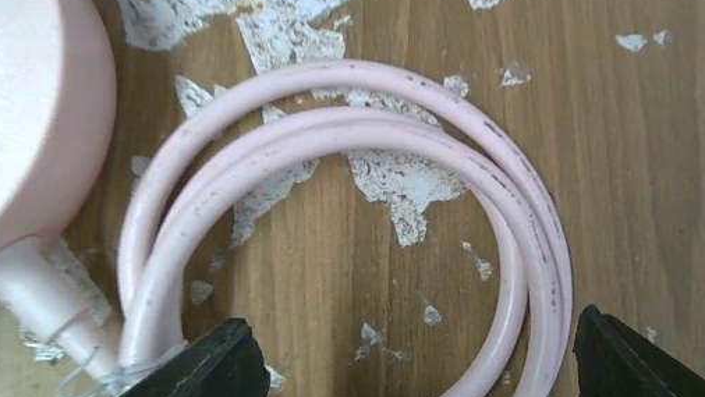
Query: would 0.04 m of forward travel leave the gripper short of the plug near (42,66)
Result: nope
Query: left or right of the gripper, the plug near (42,66)?
Result: left
